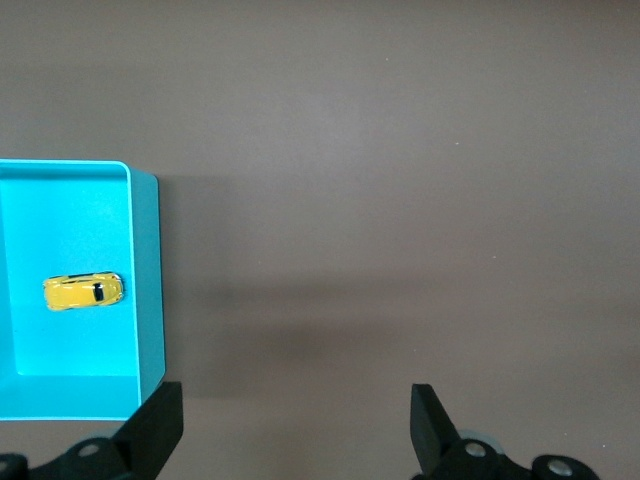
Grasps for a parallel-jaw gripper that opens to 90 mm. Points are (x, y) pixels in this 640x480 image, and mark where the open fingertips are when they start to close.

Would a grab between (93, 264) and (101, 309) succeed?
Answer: Yes

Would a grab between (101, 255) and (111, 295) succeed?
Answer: No

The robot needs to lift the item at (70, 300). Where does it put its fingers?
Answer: [[84, 266], [91, 309]]

